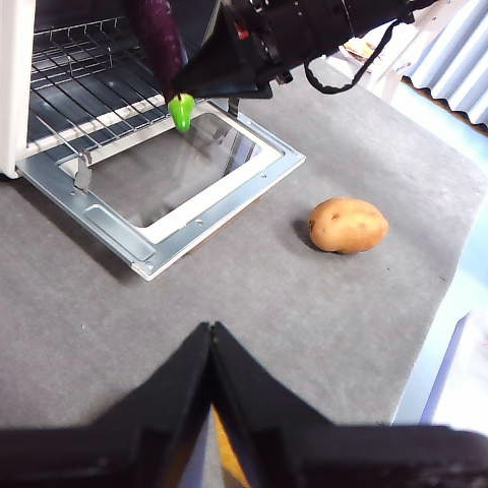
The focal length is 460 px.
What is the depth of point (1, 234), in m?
0.404
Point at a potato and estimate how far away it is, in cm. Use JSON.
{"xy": [346, 226], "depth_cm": 50.0}
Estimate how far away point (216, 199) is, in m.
0.457
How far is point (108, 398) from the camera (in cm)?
34.3
